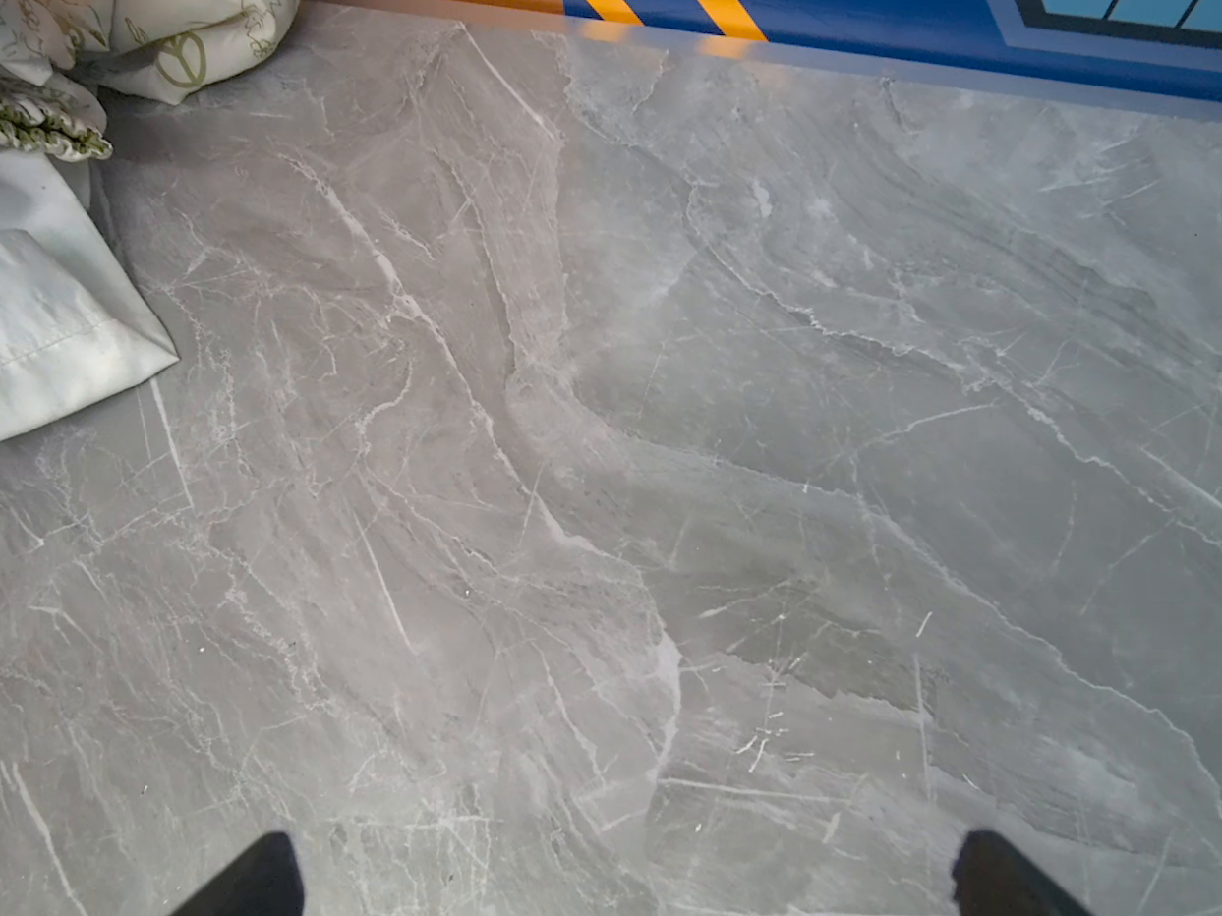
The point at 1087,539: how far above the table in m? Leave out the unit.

0.000

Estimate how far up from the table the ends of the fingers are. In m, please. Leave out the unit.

0.169

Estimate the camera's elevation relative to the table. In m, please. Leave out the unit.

0.275

